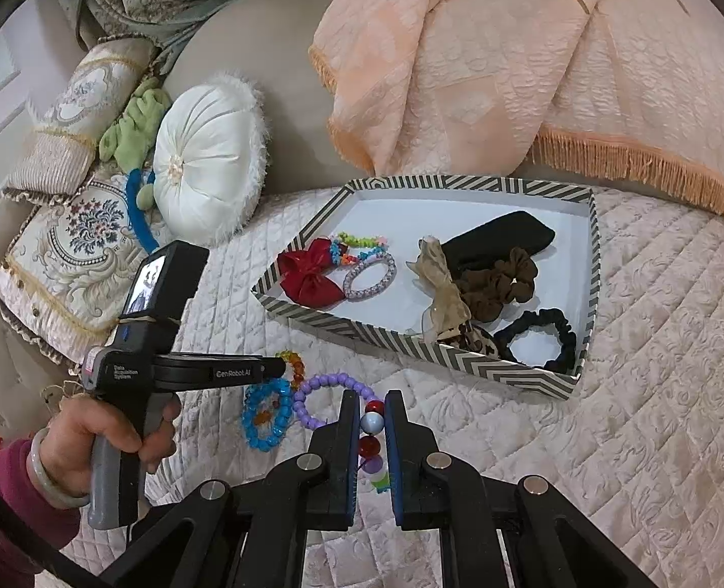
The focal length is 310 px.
<question>How much distance separates the camera from the tray seen at 413,337 in inches? Reply in plain English.</question>
<answer>8.5 inches or so.</answer>
<question>what's the real distance the white round cushion seen at 205,159 to the tray seen at 413,337
(Unit: inches) Reply in plain English.</question>
<answer>Just about 20.3 inches.</answer>
<question>So how much further back is the white round cushion seen at 205,159 than the white bead seen at 373,423, then in inches? Reply in plain English.</question>
<answer>15.0 inches, approximately.</answer>
<question>Check whether the distance from the camera to the spot at pixel 263,292 exceeds 7 inches. Reply YES or NO.</question>
<answer>YES.</answer>
<question>Which is the closer of the two, the spot at pixel 432,533 or the spot at pixel 243,313? Reply in plain English.</question>
<answer>The spot at pixel 432,533 is in front.</answer>
<question>Which is closer to where the photo was taken from, the spot at pixel 414,461 or the spot at pixel 520,399? Reply in plain English.</question>
<answer>Looks like the spot at pixel 414,461.</answer>
<question>depth of the spot at pixel 165,92
(Unit: inches) Reply in plain English.</question>
<answer>The depth is 25.5 inches.</answer>
